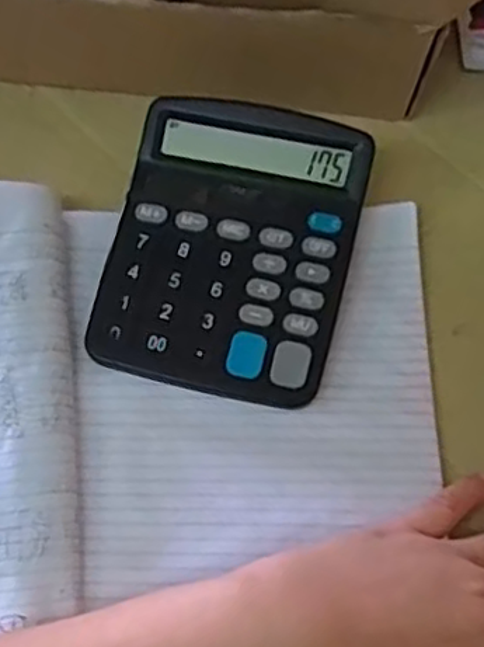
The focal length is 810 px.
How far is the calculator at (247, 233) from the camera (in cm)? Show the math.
Opposite edges: (268, 106), (197, 392)
Actual span: about 14.8 cm
Span in the image = sqrt((268 - 197)^2 + (392 - 106)^2) = 295 px
Distance = focal length * actual span / span in the image = 810 * 14.8 / 295 = 40.6 cm
